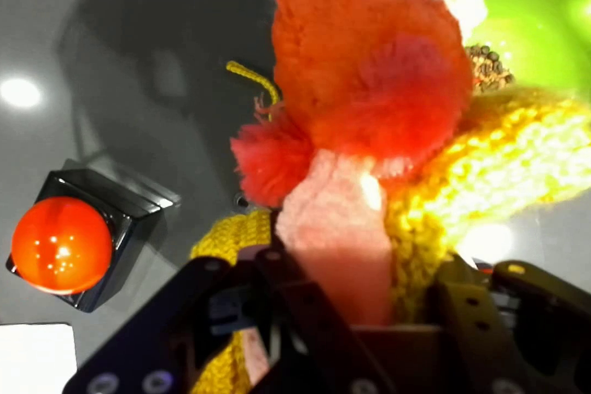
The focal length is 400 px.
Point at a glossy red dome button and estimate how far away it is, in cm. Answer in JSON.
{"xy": [61, 238], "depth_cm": 33.5}
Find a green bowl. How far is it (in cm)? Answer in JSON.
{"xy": [550, 36], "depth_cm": 34.9}
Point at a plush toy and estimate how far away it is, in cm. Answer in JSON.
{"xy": [394, 160], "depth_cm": 12.5}
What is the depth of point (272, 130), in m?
0.151
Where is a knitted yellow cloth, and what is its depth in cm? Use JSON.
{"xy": [526, 157], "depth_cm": 11.8}
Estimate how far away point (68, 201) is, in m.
0.349
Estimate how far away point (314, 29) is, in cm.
13.6
